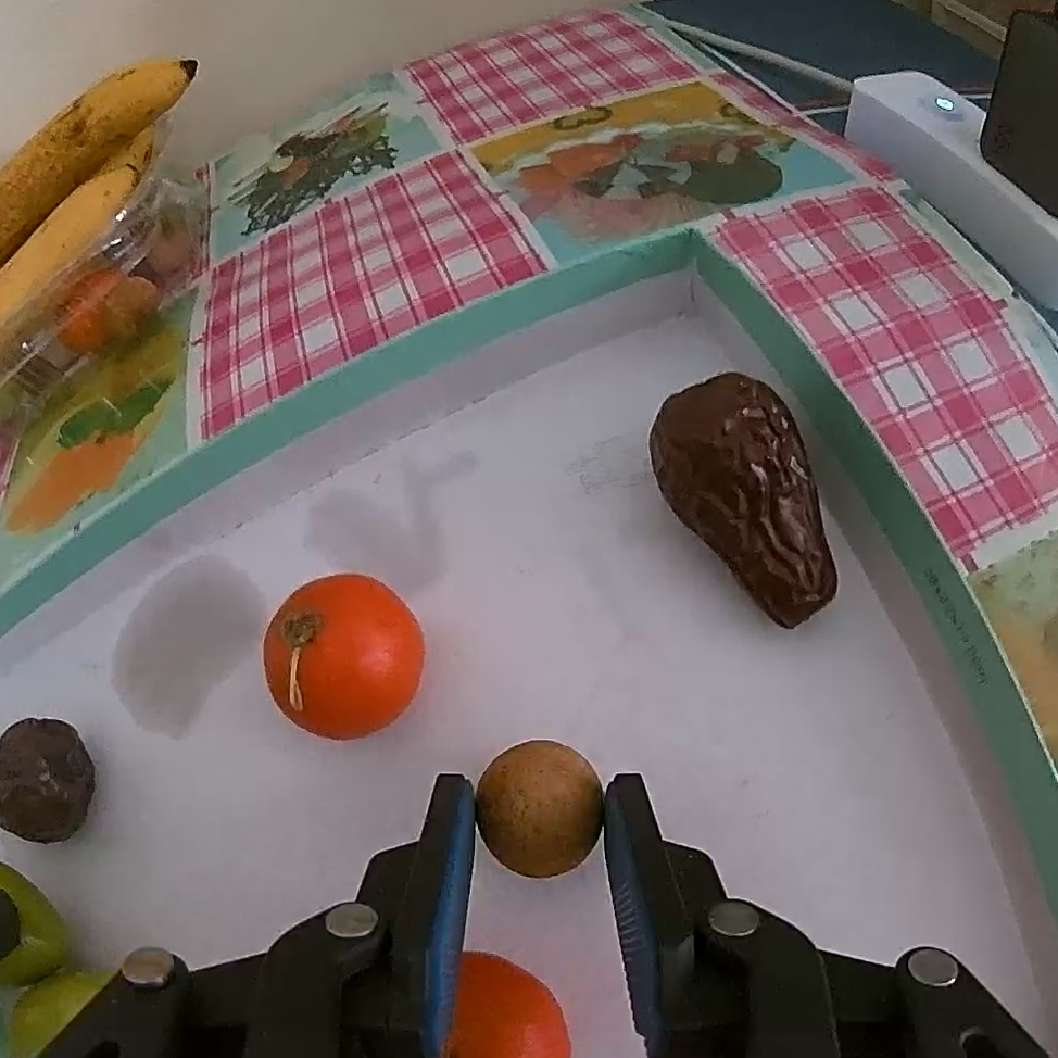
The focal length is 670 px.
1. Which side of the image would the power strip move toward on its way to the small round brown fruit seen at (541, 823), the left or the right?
Left.
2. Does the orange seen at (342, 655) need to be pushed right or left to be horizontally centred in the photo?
Right.
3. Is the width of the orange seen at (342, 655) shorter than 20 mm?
No.
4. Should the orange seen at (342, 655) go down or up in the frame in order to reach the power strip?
Up.
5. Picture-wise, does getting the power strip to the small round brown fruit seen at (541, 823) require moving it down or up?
Down.
